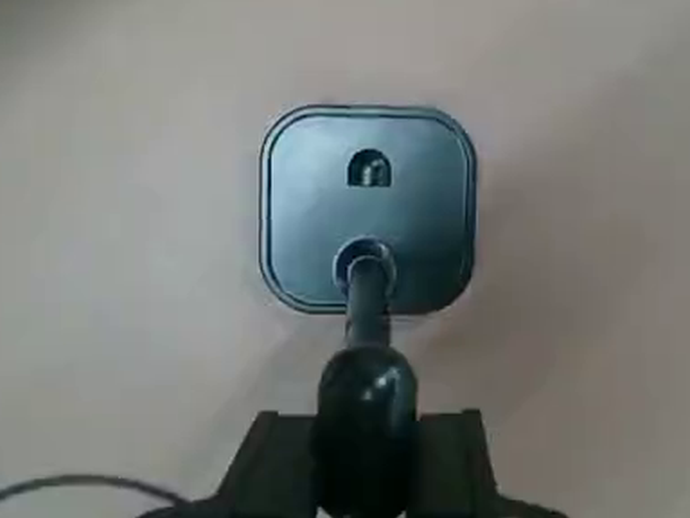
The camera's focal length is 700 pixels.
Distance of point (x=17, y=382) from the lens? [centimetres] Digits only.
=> 43.7
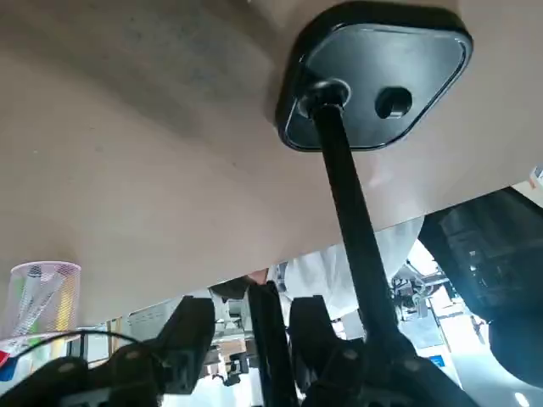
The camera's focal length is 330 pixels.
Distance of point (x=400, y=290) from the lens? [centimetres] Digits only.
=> 514.6
